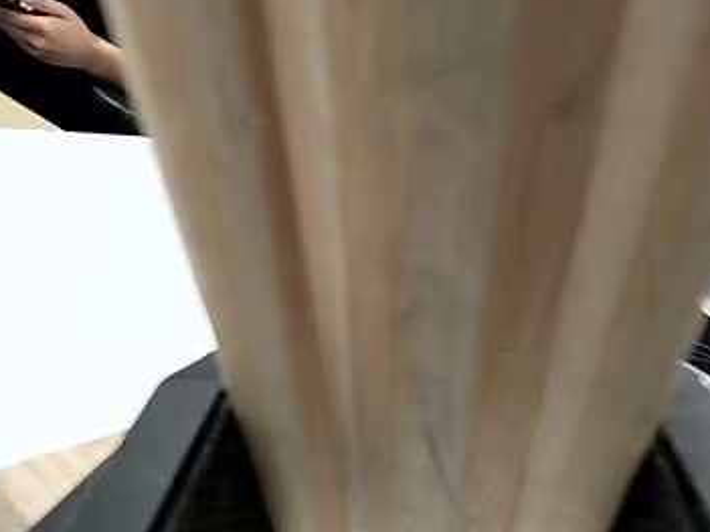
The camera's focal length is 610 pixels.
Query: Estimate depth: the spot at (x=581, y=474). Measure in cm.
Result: 6.0
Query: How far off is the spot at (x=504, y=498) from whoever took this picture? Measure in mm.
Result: 62
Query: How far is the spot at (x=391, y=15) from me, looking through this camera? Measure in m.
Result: 0.037
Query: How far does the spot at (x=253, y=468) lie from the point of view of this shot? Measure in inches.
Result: 2.9
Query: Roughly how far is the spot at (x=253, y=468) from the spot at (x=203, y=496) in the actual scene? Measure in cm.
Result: 1.1
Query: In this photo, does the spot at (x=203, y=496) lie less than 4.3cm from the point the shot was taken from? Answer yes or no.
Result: No
